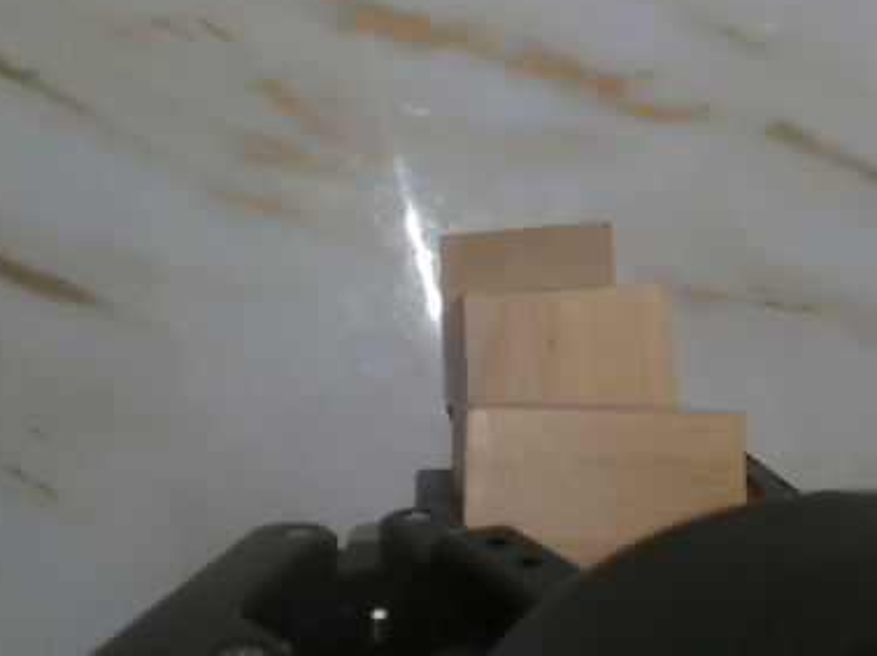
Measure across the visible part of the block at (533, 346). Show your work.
Physical span ≈ 4.9 cm
Edges: (457, 346), (671, 346)
Apparent span = 671 - 457 = 214 px
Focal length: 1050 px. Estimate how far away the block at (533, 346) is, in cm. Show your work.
Distance = focal length · physical span / apparent span = 1050 · 4.9 / 214 = 24.0 cm
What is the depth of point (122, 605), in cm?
33.0
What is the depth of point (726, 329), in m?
0.339
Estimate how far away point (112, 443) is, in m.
0.339
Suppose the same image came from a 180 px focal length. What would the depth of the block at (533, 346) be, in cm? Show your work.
Distance = focal length · physical span / apparent span = 180 · 4.9 / 214 = 4.1 cm
